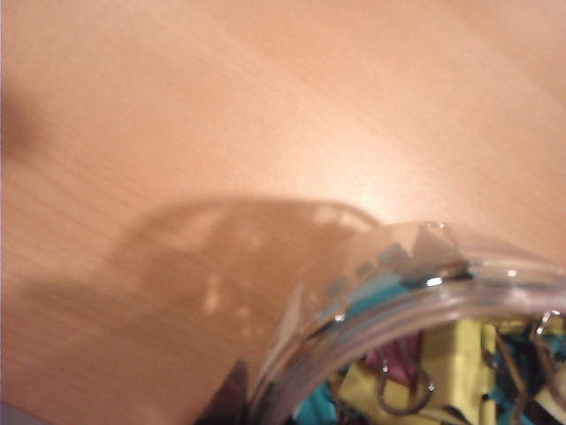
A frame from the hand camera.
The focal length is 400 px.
From where the picture was taken, the point at column 89, row 280 is about 14.6 cm away.
The point at column 106, row 379 sits 15.2 cm from the camera.
Looking through the camera, the point at column 43, row 408 is about 14.8 cm away.
The camera sees the point at column 218, row 113 at a depth of 14.9 cm.
Relative to the camera, the point at column 141, row 127 sits at a depth of 14.4 cm.
The image puts the point at column 241, row 70 at a depth of 14.9 cm.
The camera depth at the point at column 422, row 46 is 16.4 cm.
